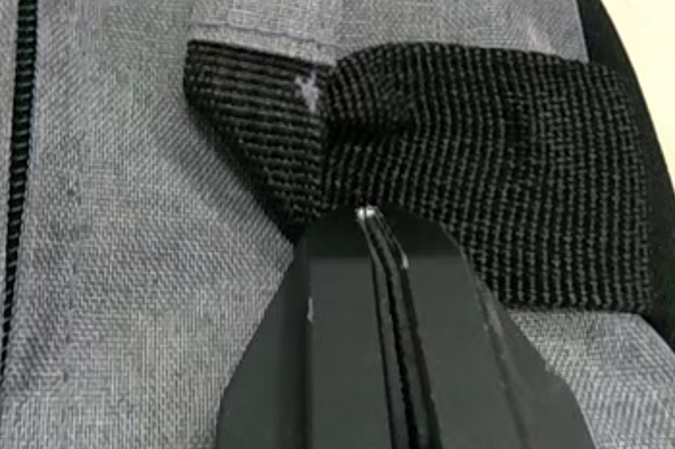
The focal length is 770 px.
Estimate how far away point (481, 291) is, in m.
0.076
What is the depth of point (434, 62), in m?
0.113
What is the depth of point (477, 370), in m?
0.065
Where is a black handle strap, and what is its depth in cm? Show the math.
Position in the image: (502, 172)
Opposite edges: (234, 155), (644, 189)
Span in the image = √((644 - 234)² + (189 - 155)²) = 411 px
True span ≈ 5.7 cm
Distance from the camera = focal length · true span / span in the image = 770 · 5.7 / 411 = 10.7 cm
